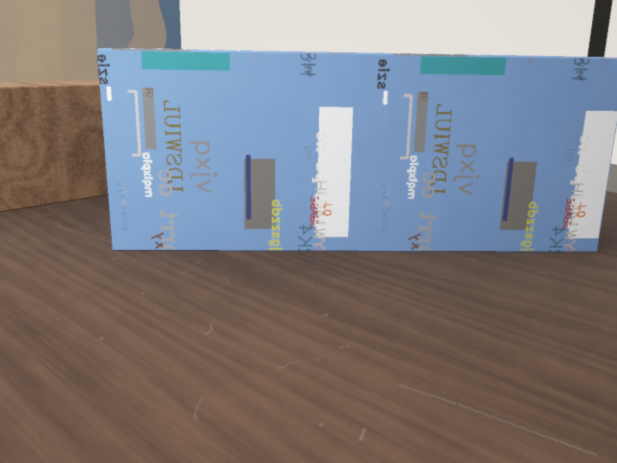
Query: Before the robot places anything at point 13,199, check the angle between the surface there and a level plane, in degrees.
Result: 90°
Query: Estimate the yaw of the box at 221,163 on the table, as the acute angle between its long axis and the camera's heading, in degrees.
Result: 87°
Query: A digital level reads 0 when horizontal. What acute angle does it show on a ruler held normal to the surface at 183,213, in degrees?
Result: 0°
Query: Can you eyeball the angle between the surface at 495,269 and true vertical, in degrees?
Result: 90°
